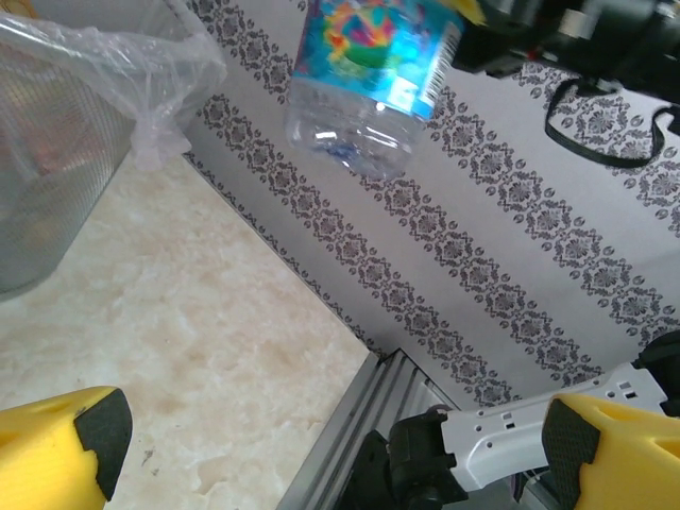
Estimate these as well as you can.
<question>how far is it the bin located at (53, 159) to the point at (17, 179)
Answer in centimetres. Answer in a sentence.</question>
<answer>The distance from the bin located at (53, 159) to the point at (17, 179) is 2.9 centimetres.</answer>
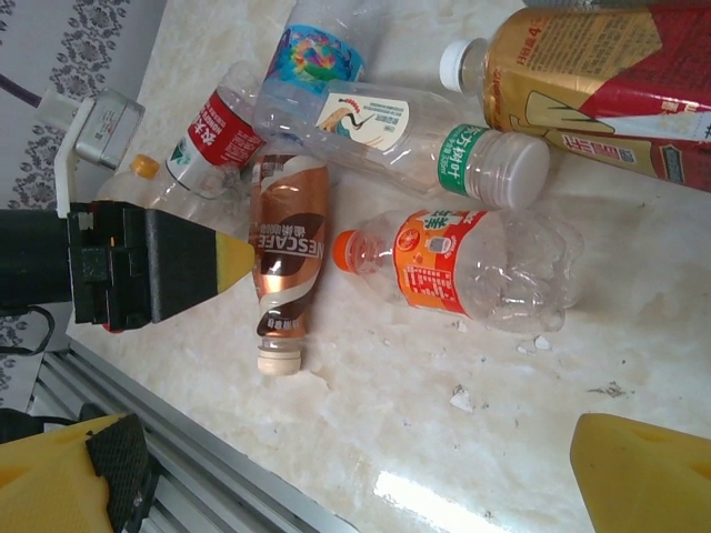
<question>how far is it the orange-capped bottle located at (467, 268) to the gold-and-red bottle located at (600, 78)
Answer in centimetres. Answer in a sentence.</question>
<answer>The distance from the orange-capped bottle located at (467, 268) to the gold-and-red bottle located at (600, 78) is 9.8 centimetres.</answer>
